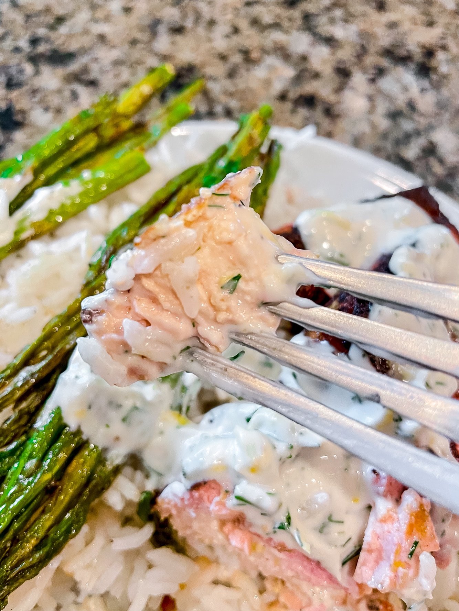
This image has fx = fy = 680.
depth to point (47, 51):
9 inches
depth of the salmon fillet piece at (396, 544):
5 inches
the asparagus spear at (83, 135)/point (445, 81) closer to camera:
The asparagus spear at (83, 135)
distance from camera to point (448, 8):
10 inches
